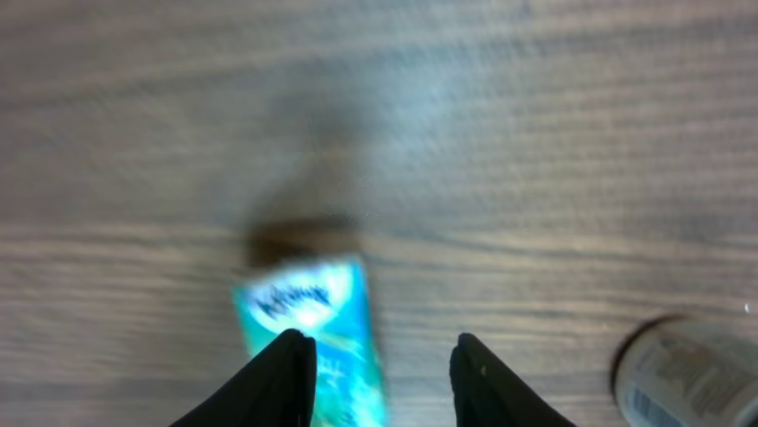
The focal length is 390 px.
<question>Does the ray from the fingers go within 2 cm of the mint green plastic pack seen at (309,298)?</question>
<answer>No.</answer>
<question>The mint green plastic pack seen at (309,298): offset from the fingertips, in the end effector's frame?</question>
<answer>Left: 2.8 cm, down: 2.8 cm, forward: 5.5 cm.</answer>
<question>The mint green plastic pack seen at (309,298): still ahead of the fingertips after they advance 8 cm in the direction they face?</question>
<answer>No.</answer>
